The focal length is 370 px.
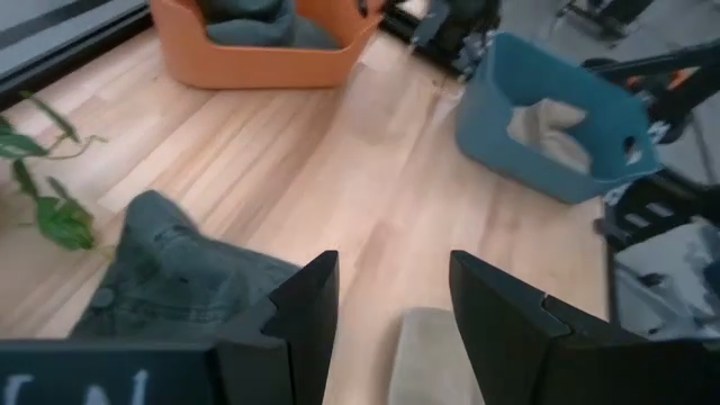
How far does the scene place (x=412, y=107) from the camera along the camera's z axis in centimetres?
57.7

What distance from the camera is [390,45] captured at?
64.8cm

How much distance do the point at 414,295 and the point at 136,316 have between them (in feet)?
0.881

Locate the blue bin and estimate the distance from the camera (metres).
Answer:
(496, 125), 0.483 metres

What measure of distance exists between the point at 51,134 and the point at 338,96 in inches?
13.26

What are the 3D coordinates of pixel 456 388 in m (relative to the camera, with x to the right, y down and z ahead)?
(0.083, 0.163, 0.322)

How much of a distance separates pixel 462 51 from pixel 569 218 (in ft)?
1.133

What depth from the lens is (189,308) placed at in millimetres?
307

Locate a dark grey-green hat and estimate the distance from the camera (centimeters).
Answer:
(169, 281), 30.8 centimeters

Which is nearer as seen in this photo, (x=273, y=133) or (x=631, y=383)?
(x=631, y=383)

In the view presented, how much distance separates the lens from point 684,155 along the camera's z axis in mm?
2627

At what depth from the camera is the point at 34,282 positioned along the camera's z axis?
0.971 feet

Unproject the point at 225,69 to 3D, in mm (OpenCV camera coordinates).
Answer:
(-162, -161, 427)

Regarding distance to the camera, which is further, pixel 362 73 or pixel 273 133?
pixel 362 73

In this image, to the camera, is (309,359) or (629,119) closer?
(309,359)

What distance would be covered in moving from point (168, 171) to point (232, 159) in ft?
0.223

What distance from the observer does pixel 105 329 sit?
11.43 inches

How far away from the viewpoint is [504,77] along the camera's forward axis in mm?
590

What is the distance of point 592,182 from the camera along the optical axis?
51.5 cm
